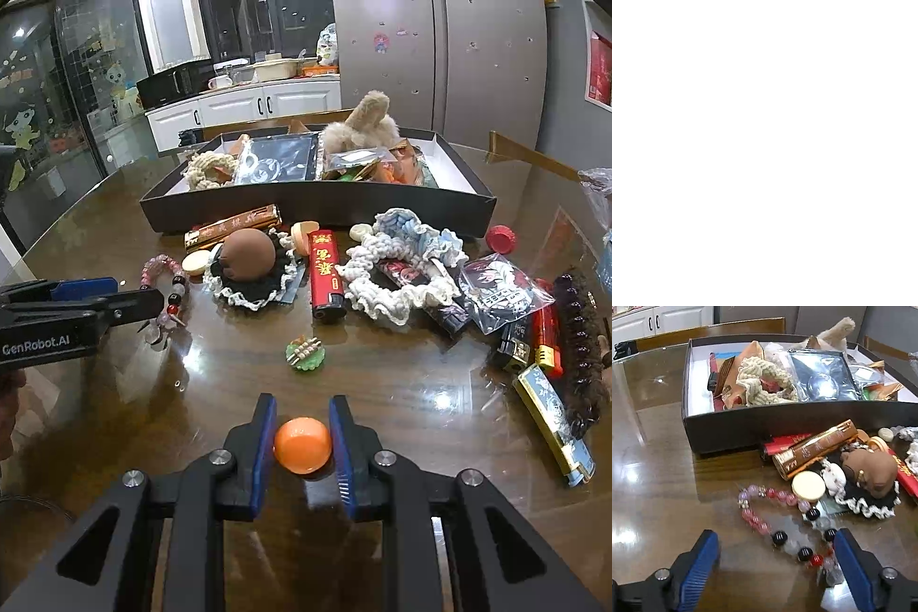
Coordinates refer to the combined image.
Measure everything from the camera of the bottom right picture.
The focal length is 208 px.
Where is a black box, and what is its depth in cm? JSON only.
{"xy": [805, 420], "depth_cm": 16.8}
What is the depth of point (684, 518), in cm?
13.5
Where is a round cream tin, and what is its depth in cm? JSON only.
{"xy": [809, 484], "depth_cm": 15.1}
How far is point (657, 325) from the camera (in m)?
1.014
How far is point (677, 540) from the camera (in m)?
0.125
